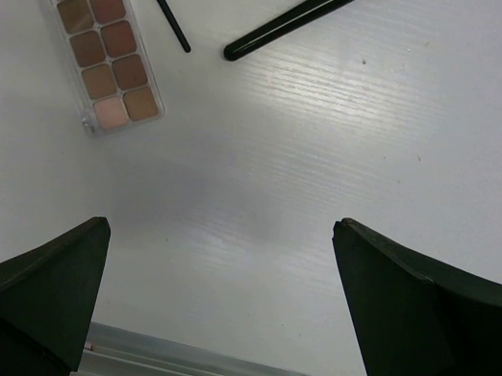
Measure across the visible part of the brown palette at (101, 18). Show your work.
Actual span ≈ 4.8 cm
Edges: (60, 35), (130, 8)
Apparent span = √((130 − 60)² + (35 − 8)²) = 75 px
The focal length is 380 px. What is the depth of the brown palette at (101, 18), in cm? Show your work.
Distance from the camera = focal length × actual span / apparent span = 380 × 4.8 / 75 = 24.3 cm
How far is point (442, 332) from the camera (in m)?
0.08
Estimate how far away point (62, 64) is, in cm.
24.2
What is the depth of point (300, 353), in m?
0.30
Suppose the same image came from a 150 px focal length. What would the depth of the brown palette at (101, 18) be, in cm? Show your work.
Distance from the camera = focal length × actual span / apparent span = 150 × 4.8 / 75 = 9.6 cm
